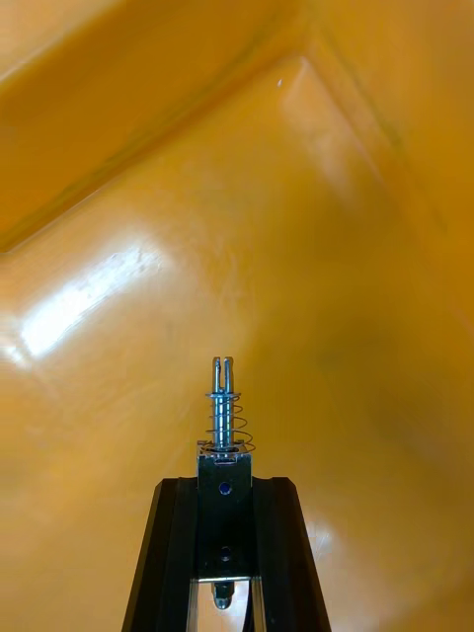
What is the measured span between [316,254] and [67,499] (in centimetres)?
13.9

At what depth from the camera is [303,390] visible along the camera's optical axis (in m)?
0.152

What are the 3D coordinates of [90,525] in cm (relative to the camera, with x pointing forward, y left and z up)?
(15.8, 5.6, -9.0)

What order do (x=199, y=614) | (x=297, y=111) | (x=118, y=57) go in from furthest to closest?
1. (x=199, y=614)
2. (x=297, y=111)
3. (x=118, y=57)

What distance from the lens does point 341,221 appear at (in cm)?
14.6

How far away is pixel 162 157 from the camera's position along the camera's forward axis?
143mm

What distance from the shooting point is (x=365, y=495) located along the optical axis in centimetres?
15.7

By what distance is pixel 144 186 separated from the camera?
14.4 centimetres

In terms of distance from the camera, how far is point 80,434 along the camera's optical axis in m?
0.154

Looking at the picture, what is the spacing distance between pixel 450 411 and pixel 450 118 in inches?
4.29

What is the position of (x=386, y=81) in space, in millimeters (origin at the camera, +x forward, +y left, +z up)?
(114, -47, 67)

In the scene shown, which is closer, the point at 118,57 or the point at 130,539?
the point at 118,57

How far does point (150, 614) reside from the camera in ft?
0.214

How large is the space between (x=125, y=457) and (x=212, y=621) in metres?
0.082

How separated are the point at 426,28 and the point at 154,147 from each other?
89mm

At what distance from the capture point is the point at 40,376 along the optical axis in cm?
15.1

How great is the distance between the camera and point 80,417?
0.153 meters

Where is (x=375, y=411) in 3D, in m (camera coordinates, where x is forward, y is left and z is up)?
(0.153, -0.059, -0.041)

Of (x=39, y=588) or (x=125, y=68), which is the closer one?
(x=125, y=68)

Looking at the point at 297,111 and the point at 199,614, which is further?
the point at 199,614

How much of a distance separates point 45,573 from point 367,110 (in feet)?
0.713

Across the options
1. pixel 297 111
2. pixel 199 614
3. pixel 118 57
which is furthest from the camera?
pixel 199 614

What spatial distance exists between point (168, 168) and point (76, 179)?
0.108 feet
